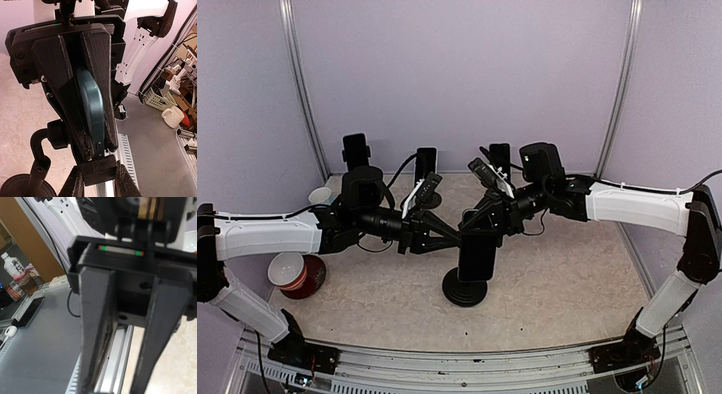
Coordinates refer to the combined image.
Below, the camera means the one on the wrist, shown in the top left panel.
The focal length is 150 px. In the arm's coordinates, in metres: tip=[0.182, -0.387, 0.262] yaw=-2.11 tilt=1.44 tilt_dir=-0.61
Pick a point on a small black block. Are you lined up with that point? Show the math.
Small black block: pixel (97, 169)
Where the gripper would land, going straight down: (98, 171)
Offset right in the picture ≈ -0.005 m
Offset up in the picture ≈ -0.004 m
Picture right, in the arm's axes = (cos(yaw), sin(yaw)) = (cos(-2.11), sin(-2.11)) = (-0.513, -0.858)
Picture up, in the arm's axes = (-sin(yaw), cos(yaw)) = (0.858, -0.513)
Move = offset right * picture right + offset up * picture up = -0.005 * (-0.513, -0.858) + (-0.004) * (0.858, -0.513) = (-0.001, 0.006) m
Goal = tip + move = (0.182, -0.387) + (-0.001, 0.006) = (0.181, -0.381) m
Distance to move = sqrt((-0.001)^2 + 0.006^2) = 0.006 m
Lined up (within 0.02 m)? 0.006 < 0.02, so yes
